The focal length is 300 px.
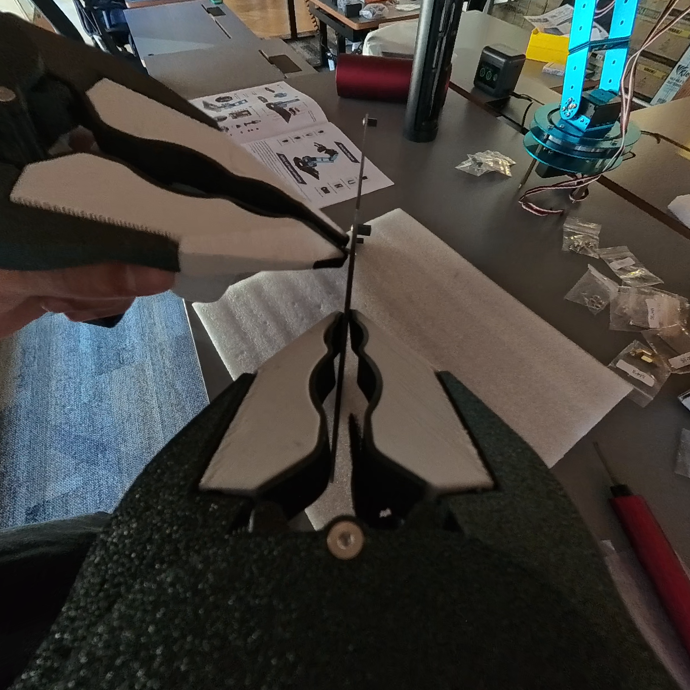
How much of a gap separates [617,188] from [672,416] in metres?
0.353

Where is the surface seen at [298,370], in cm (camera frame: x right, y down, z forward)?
(-1.5, 0.8, 9.6)

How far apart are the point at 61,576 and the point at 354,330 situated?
0.301 meters

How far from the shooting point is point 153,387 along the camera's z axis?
1443 mm

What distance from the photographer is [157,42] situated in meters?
2.026

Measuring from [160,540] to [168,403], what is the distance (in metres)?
1.567

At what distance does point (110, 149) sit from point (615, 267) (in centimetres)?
45.7

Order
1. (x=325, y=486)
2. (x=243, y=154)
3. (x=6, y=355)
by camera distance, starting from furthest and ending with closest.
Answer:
(x=6, y=355)
(x=243, y=154)
(x=325, y=486)

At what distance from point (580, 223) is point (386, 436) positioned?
1.484 ft

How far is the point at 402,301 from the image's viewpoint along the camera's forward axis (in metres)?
0.319

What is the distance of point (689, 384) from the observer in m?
0.266

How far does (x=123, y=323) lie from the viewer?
1.643 meters

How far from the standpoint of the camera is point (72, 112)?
4.20 inches

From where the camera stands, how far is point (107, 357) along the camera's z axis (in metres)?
1.535

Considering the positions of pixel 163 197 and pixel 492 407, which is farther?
pixel 492 407

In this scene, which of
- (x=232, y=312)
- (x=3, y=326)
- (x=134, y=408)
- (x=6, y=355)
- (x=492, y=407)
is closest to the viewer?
(x=3, y=326)

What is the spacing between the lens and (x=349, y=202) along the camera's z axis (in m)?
0.415

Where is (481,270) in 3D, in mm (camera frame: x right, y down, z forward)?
(155, -84, 344)

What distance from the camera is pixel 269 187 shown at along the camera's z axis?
0.118 metres

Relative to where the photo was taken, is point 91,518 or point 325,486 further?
point 91,518

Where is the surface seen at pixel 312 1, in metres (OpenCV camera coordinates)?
(-0.280, -2.937, 2.614)

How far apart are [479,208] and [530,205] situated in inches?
2.33
